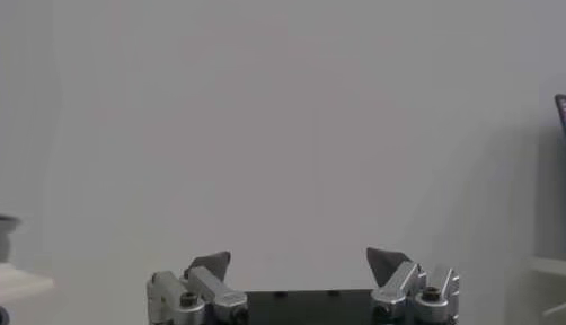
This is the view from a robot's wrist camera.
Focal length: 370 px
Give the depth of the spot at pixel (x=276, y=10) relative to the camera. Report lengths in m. Around 0.578 meters
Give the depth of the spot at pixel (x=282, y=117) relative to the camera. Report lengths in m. Around 0.559 meters
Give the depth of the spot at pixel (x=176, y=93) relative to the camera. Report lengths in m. Around 0.548 meters
